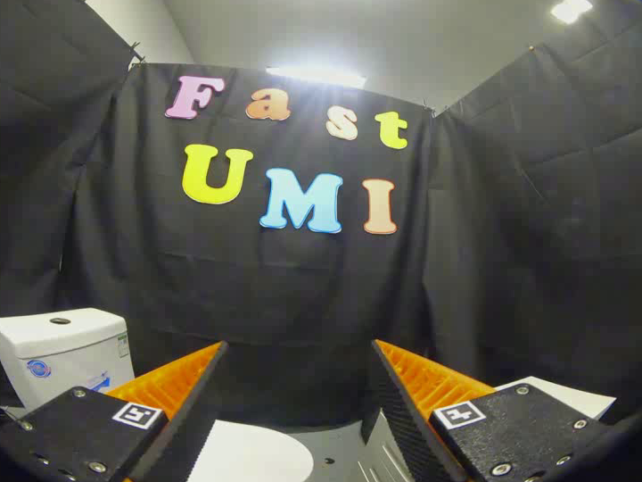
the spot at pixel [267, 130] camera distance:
1.35 m
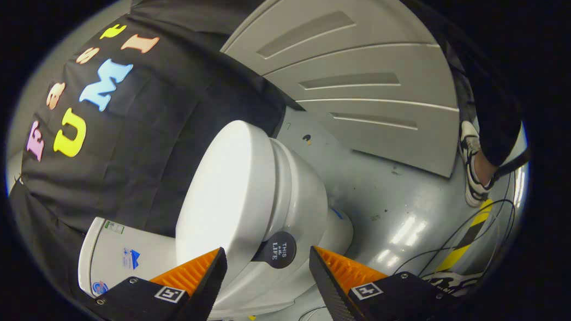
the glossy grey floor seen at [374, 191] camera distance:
0.50 m
